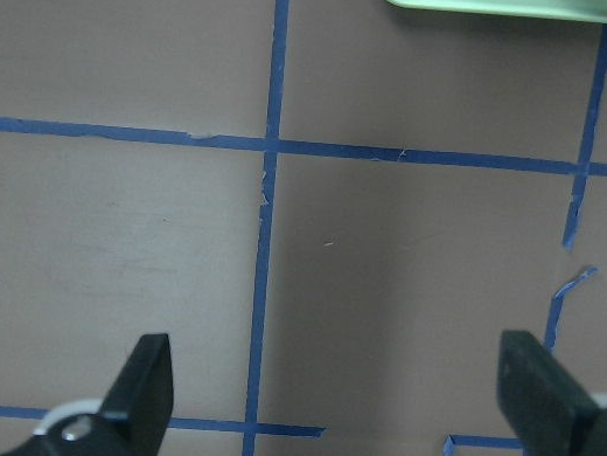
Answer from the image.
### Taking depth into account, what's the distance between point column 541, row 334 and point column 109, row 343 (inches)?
Around 13.7 inches

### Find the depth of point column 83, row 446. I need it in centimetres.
Around 9.5 centimetres

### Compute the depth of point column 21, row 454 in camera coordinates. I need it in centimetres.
Around 10.1 centimetres

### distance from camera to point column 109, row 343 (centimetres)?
Around 43.7 centimetres

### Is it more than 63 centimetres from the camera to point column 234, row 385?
Nope

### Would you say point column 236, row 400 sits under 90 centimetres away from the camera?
Yep

